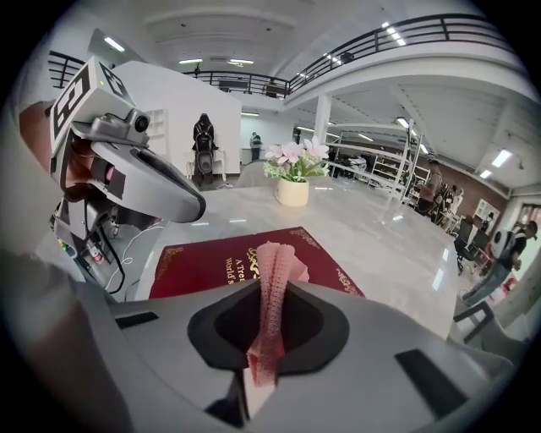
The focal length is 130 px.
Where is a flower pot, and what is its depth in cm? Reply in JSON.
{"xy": [290, 193], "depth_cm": 38.0}
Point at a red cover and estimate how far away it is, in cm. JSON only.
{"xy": [188, 268], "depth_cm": 12.6}
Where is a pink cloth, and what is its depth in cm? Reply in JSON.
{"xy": [279, 265], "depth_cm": 9.0}
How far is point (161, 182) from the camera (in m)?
0.07
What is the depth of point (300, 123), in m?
4.55
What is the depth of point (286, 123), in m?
4.47
